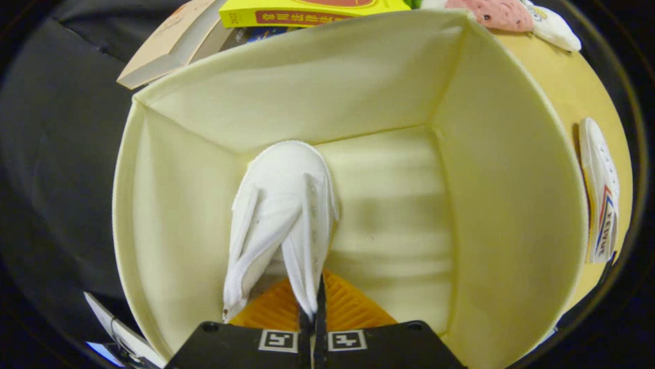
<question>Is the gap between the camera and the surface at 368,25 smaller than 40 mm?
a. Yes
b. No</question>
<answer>b.</answer>
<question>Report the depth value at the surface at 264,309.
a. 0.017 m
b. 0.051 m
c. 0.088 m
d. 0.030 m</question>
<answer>c.</answer>
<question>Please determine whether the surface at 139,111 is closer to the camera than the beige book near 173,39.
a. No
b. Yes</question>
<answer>b.</answer>
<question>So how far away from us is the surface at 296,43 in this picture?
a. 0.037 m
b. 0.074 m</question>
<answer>b.</answer>
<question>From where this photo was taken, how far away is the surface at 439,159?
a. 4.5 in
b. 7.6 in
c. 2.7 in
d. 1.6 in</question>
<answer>b.</answer>
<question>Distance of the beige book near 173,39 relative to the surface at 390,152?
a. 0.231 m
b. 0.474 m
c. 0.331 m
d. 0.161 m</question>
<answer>c.</answer>
